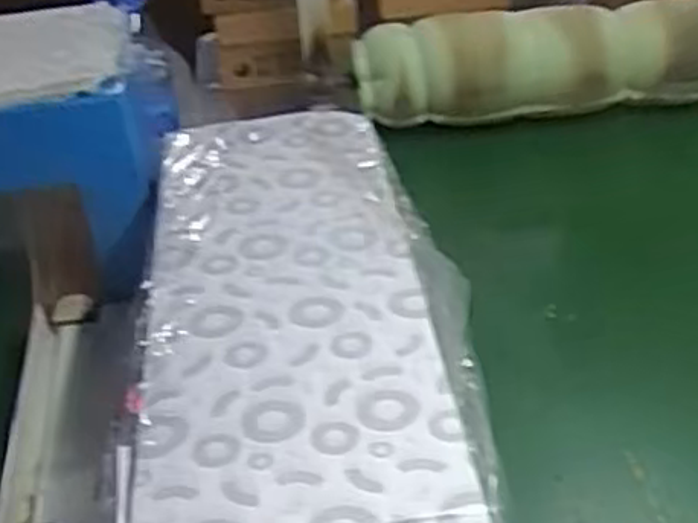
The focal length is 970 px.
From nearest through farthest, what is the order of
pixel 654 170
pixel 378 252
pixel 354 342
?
pixel 354 342
pixel 378 252
pixel 654 170

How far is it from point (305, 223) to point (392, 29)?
0.512 meters

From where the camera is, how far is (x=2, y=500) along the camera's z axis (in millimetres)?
883

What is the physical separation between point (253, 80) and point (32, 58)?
1.470 ft

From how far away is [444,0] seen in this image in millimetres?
1589

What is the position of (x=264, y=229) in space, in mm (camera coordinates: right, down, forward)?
(-83, -29, 976)

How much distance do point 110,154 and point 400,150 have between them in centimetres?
42.8

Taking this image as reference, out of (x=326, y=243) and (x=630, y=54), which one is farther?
(x=630, y=54)

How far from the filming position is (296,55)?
1.427 meters

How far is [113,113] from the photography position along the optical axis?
106.7 cm

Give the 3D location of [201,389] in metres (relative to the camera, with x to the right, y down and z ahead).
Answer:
(-0.118, 0.104, 0.775)

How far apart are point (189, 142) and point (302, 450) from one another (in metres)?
0.548

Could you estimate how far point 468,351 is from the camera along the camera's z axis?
81.9 cm

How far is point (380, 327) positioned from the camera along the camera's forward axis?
82.9cm

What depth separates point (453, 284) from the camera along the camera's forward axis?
86.8 cm

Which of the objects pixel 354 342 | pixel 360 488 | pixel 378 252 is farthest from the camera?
pixel 378 252

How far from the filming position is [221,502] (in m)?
0.658

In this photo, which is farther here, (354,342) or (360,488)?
(354,342)

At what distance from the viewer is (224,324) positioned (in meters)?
0.840

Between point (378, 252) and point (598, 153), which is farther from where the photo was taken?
point (598, 153)

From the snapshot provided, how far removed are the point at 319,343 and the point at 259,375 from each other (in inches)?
2.39

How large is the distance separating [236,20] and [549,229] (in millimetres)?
533

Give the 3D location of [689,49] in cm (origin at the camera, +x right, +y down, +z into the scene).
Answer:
(48.6, -29.7, 140.7)
